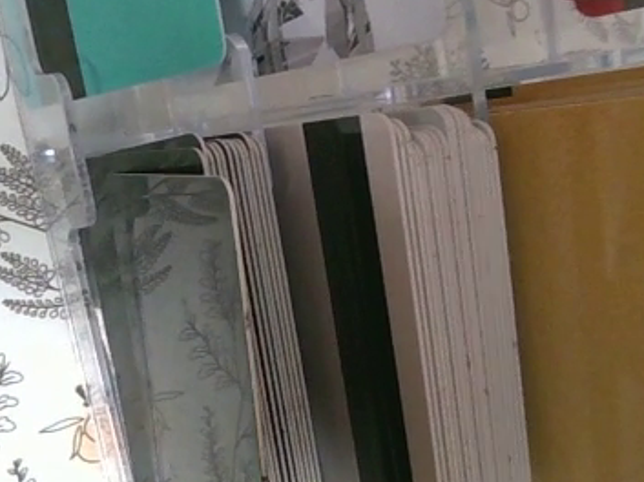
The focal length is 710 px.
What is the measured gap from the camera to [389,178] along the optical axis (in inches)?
3.77

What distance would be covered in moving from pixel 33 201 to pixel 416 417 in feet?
0.301

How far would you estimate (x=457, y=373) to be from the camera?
100 millimetres

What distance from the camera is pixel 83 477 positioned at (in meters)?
0.155

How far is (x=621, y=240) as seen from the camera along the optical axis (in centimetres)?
9.1

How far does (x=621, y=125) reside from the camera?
8.8 centimetres

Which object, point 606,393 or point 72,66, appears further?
point 72,66

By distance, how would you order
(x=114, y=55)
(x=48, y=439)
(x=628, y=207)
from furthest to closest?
(x=48, y=439) → (x=114, y=55) → (x=628, y=207)

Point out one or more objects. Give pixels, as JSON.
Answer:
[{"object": "clear rack", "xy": [61, 130]}]

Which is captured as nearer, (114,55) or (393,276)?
(393,276)

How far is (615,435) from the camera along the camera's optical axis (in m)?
0.096

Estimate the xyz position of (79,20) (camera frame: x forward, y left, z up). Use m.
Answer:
(0.123, 0.043, 0.039)

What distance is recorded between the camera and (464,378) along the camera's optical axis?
100 mm

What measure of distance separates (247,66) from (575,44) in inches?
5.01

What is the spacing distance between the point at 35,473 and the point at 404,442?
0.091m

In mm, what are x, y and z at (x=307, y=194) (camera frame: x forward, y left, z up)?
(102, 2, 7)

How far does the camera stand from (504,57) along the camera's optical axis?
7.61 inches
